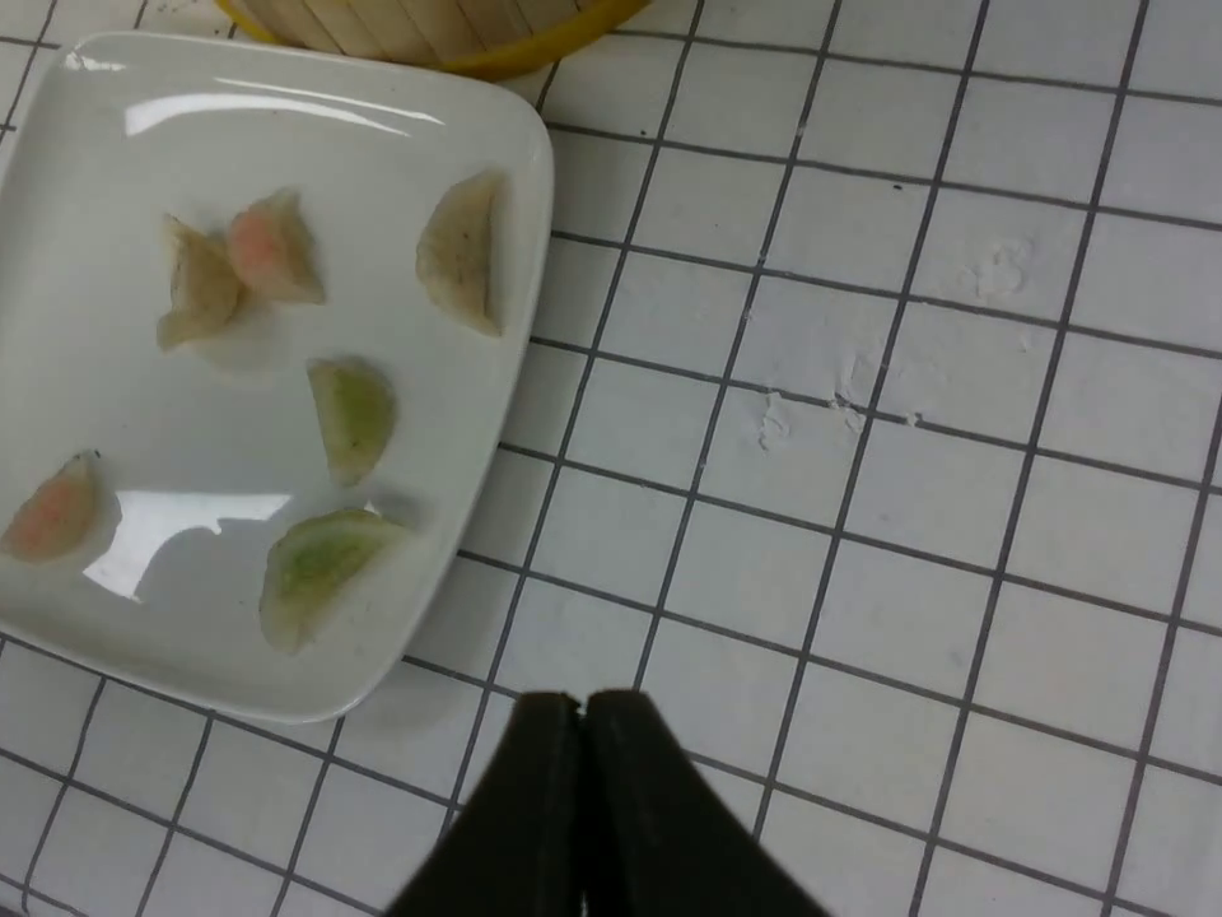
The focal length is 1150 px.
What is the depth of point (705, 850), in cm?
8.4
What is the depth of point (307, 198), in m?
0.44
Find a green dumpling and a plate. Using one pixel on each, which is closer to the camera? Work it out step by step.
Green dumpling: pixel (332, 543), depth: about 38.9 cm
Plate: pixel (180, 125), depth: about 46.8 cm
Comparison: 38.9 < 46.8
Closer: green dumpling
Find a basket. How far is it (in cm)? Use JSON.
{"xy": [491, 40], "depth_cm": 41.2}
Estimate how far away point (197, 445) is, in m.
0.43
